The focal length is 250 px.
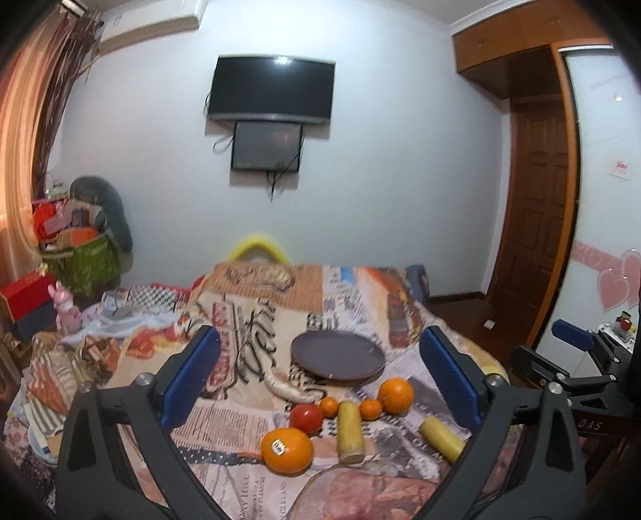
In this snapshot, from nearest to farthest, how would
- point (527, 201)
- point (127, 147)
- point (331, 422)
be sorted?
point (331, 422), point (127, 147), point (527, 201)

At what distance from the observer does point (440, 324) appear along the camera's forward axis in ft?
2.084

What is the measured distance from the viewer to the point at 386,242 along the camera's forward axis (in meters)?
1.678

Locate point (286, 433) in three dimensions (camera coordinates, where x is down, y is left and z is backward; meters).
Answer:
(0.216, 0.043, -0.245)

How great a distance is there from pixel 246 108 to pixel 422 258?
1600mm

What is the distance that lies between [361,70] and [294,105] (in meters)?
0.554

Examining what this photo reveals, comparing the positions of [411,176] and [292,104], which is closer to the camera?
[292,104]

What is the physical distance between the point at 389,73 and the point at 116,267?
226.4 centimetres

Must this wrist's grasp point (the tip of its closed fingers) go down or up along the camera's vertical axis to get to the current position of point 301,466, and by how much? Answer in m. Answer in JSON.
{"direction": "down", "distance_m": 0.213}

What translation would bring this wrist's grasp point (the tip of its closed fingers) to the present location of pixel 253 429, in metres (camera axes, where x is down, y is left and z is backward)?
(0.214, 0.098, -0.153)

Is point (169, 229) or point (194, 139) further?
point (169, 229)

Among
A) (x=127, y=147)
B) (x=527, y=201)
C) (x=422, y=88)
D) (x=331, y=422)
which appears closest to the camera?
(x=331, y=422)

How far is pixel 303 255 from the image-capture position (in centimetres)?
157.4

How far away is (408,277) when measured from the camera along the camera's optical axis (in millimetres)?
1610

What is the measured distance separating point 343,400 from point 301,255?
1.244 meters

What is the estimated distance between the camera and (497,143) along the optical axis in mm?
1651

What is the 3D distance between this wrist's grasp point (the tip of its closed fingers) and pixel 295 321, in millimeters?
490

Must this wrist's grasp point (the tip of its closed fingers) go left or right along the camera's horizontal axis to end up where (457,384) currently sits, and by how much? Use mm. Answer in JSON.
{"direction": "right", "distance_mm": 54}

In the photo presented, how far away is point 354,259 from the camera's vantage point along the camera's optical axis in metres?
1.661

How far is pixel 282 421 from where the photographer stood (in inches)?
12.19

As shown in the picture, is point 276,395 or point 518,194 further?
point 518,194

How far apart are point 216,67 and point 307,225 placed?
1.166m

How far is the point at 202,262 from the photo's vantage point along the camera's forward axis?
1.432 m

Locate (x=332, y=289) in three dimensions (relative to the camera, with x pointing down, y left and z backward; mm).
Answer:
(97, -35, -758)

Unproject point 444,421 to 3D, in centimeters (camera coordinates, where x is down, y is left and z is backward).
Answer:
(27.5, -20.6, -30.7)

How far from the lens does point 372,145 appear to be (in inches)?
56.99

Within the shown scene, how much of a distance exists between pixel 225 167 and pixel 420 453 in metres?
1.503
